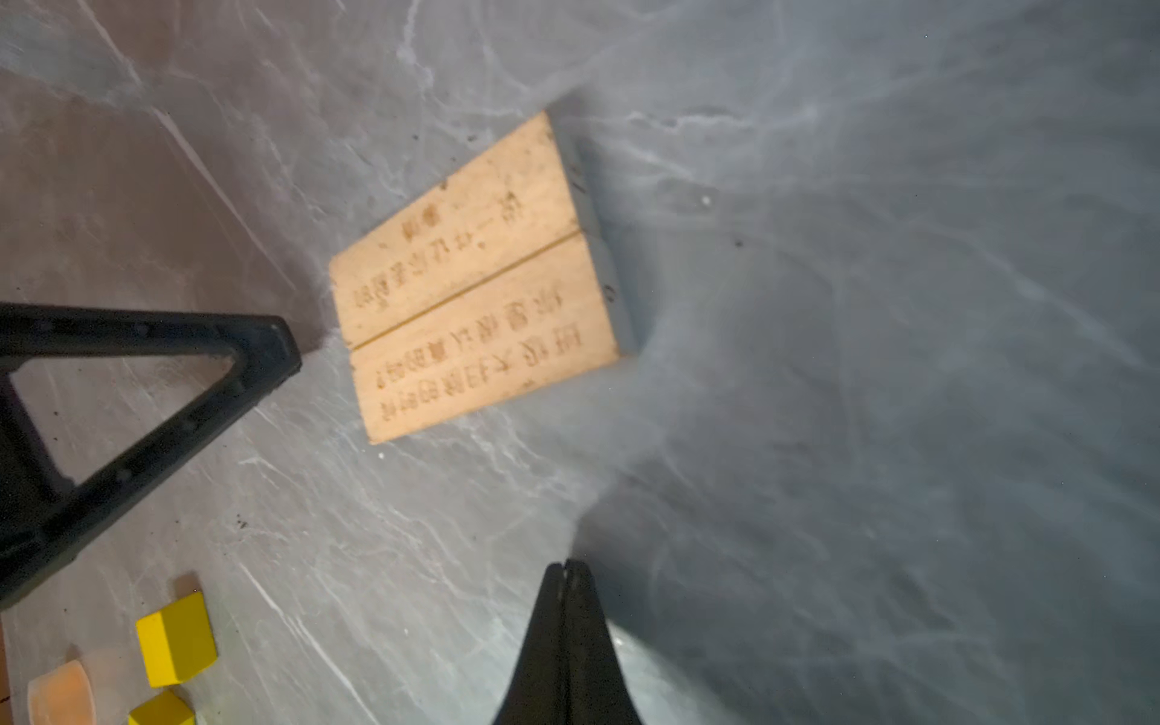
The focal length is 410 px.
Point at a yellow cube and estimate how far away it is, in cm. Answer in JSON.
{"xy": [175, 635], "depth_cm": 17.6}
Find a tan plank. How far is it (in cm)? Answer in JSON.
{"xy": [501, 209], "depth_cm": 8.7}
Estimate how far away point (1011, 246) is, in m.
0.06
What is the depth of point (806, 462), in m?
0.08
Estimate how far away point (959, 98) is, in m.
0.07
